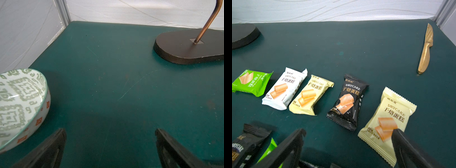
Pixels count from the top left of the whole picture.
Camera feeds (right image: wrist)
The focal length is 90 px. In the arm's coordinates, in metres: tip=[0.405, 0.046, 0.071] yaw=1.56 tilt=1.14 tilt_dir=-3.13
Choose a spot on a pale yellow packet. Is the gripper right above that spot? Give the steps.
Pale yellow packet: at (387, 120)
Spot straight below the gripper: (345, 145)
Offset right in the picture: about 0.069 m
Offset up in the picture: about 0.033 m
Picture right, in the arm's axes = (cos(yaw), sin(yaw)) = (cos(1.56), sin(1.56)) = (0.011, 1.000)
Picture up, in the arm's axes = (-sin(yaw), cos(yaw)) = (-1.000, 0.011)
Move = offset right * picture right + offset up * picture up = 0.069 * (0.011, 1.000) + 0.033 * (-1.000, 0.011) = (-0.032, 0.069) m
Goal = tip + move = (0.405, 0.046) + (-0.032, 0.069) = (0.373, 0.115) m
Distance to move = sqrt((-0.032)^2 + 0.069^2) = 0.076 m
Lined up (within 0.02 m)? 0.076 >= 0.02, so no
